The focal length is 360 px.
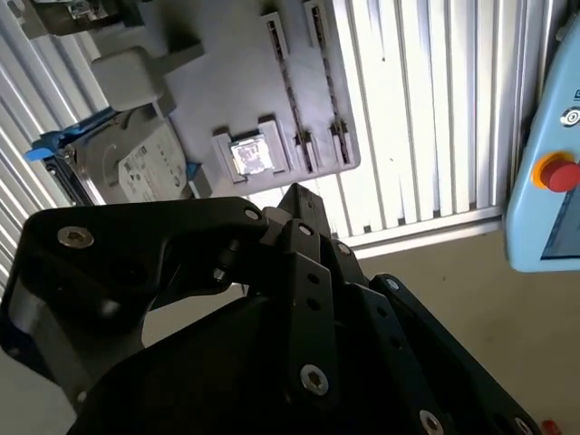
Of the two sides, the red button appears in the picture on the right.
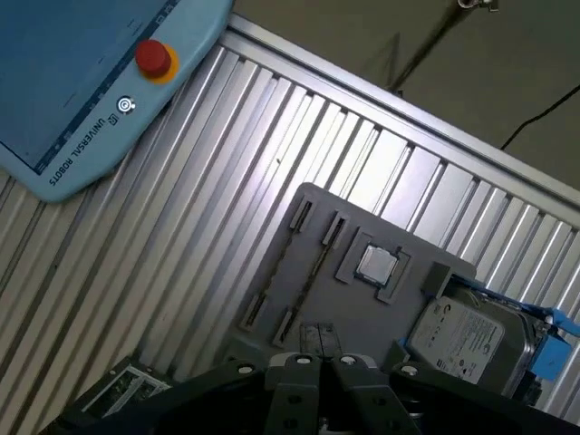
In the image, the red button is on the left.
